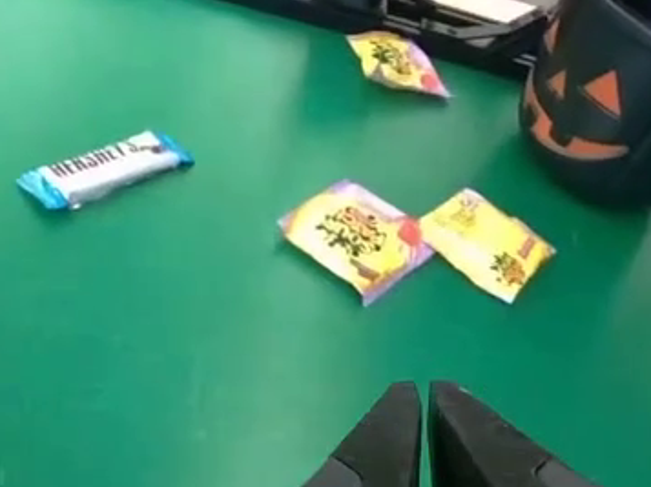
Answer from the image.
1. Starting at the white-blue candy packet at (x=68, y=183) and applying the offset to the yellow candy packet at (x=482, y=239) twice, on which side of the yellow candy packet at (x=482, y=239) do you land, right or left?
right
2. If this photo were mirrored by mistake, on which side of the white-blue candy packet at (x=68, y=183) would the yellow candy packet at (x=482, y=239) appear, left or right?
left
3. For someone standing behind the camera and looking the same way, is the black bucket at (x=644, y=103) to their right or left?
right
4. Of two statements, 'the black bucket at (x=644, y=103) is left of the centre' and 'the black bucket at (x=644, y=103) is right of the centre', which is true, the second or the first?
the second
